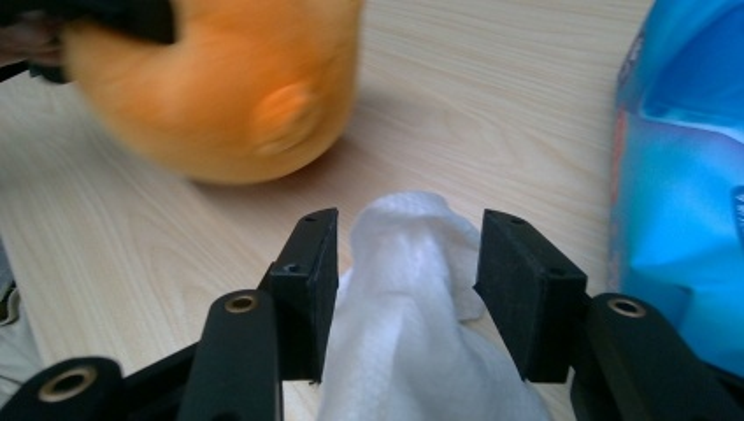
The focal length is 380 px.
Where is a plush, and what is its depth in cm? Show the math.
Position in the image: (225, 102)
Opposite edges: (83, 92), (353, 92)
Size in the image = 353 - 83 = 270 px
Real size: about 12.3 cm
Distance = focal length * real size / size in the image = 380 * 12.3 / 270 = 17.3 cm
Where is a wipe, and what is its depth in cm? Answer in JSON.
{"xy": [414, 369], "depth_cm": 12.2}
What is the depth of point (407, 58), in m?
0.296
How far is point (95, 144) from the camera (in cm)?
30.7
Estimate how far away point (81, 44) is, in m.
0.160
